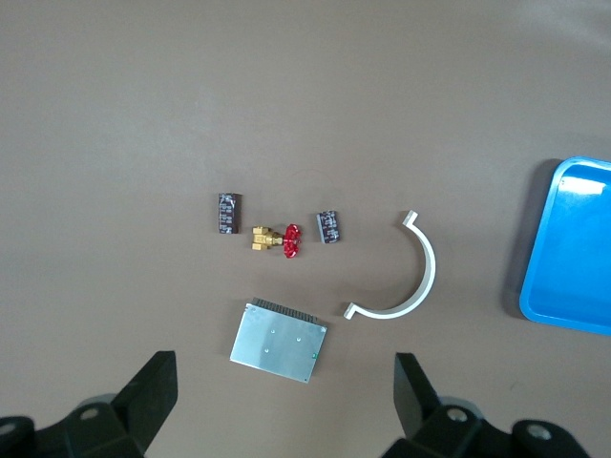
* **direct distance the point at [16, 25]–the point at [374, 206] (mm):** 602
* **the point at [374, 206] camera range (mm):** 588
* **depth reading for the point at [392, 283] (mm):** 603
* **camera-to-point at [271, 201] distance (mm):** 586
